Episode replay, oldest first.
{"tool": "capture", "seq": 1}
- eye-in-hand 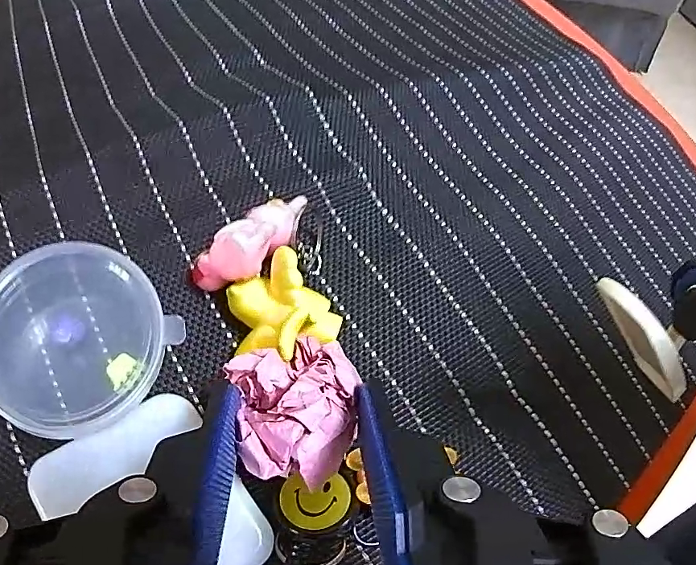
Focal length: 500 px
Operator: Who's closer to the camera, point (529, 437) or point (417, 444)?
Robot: point (417, 444)
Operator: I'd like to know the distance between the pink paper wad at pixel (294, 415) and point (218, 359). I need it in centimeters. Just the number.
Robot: 5.1
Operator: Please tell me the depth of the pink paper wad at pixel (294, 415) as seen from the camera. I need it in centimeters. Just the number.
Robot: 11.4
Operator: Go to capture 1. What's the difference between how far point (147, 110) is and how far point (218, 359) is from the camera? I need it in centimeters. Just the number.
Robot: 4.4
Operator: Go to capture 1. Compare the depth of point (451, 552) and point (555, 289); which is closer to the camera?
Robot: point (451, 552)
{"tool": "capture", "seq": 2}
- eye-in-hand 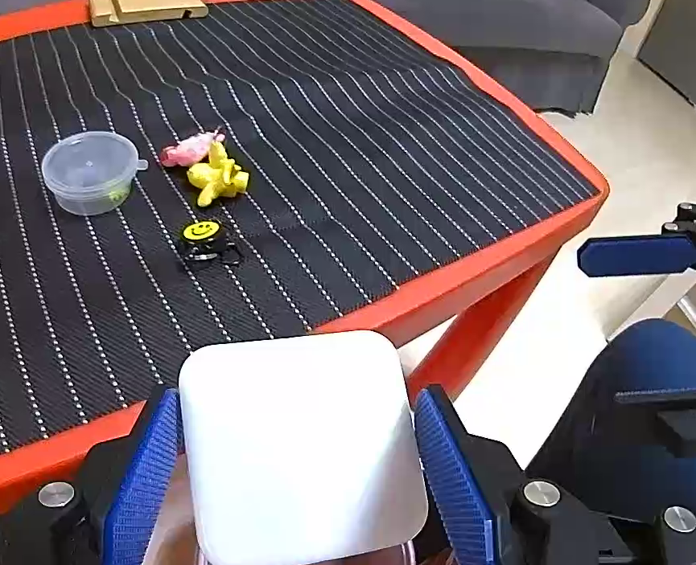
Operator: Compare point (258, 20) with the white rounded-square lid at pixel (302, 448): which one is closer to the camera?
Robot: white rounded-square lid at pixel (302, 448)
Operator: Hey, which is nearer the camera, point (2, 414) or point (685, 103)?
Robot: point (2, 414)
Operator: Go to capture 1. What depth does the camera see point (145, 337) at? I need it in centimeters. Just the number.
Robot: 13.0
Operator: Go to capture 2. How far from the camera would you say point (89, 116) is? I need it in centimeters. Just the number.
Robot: 31.3
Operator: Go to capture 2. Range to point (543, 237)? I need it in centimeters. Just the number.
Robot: 36.5
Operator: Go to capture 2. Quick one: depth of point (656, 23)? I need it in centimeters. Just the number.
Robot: 262.3
